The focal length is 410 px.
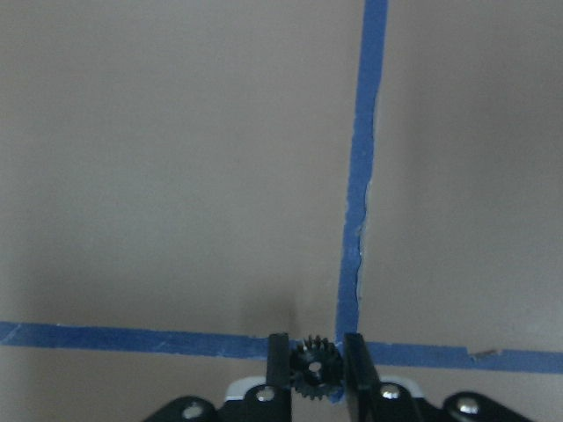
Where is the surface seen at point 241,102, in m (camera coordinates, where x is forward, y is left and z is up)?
(0.169, 0.018, 0.046)

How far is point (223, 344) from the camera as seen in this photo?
0.567 feet

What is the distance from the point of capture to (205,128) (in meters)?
0.17

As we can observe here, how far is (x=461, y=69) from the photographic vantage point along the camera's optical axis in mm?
173

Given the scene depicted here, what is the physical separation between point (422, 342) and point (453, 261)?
0.04m

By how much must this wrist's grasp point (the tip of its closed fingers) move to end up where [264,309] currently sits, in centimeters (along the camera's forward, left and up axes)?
(1.3, 2.1, 1.7)

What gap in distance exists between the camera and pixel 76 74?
0.539 ft

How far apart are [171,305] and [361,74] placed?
0.12 metres

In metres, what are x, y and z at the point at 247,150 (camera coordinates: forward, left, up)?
(0.170, 0.015, 0.026)

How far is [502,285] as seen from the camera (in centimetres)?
17.9

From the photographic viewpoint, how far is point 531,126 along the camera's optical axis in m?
0.18

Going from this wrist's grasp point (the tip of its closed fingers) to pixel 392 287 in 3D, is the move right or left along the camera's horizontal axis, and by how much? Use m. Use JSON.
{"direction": "right", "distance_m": 0.035}

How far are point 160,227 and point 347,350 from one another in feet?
0.29

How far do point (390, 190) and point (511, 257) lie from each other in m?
0.06

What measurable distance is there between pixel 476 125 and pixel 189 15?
12.9cm

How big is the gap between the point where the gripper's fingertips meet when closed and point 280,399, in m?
0.05

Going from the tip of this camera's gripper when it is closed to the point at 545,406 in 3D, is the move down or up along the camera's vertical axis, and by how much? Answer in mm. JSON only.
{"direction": "down", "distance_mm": 30}

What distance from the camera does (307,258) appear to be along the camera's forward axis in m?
0.17

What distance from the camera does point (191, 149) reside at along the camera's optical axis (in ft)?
0.55

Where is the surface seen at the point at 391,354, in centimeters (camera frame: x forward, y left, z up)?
(17.7, -4.7, -6.2)

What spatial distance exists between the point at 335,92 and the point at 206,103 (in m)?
0.05

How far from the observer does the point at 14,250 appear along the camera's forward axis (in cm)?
16.6
